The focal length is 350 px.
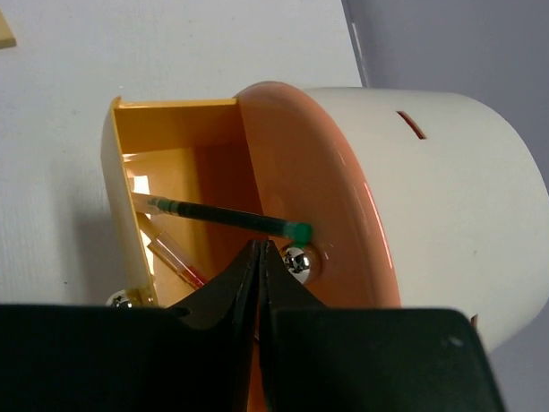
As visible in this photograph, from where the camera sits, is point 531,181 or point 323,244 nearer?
point 323,244

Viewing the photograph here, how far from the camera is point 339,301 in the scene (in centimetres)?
16.4

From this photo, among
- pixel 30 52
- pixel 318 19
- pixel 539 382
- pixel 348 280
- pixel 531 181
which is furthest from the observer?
pixel 318 19

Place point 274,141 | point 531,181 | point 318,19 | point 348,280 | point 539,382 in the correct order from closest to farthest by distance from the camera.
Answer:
1. point 348,280
2. point 274,141
3. point 531,181
4. point 539,382
5. point 318,19

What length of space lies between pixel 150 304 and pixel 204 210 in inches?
2.30

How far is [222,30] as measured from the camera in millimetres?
439

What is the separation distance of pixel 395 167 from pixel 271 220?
0.065 meters

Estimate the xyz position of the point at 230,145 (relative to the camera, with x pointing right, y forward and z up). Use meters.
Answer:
(-0.036, 0.292, 0.050)

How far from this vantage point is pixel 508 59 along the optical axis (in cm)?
39.5

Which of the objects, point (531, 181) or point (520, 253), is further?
point (531, 181)

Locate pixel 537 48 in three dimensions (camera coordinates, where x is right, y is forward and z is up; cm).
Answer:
(28.0, 37.0, 16.7)

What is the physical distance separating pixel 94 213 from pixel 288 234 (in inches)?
9.14

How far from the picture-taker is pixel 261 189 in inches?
8.20

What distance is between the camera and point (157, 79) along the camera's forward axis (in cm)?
38.4

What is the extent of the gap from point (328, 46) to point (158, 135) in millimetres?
380

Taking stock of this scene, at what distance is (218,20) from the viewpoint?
44.0cm

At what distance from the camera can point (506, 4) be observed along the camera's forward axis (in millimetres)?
392

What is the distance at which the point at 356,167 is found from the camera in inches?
5.98

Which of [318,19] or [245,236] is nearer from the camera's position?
[245,236]

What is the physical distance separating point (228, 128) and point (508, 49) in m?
0.350

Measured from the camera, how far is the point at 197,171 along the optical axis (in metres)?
0.276

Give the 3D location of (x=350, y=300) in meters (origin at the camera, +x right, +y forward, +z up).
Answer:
(0.035, 0.158, -0.043)

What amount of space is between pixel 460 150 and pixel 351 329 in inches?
7.72
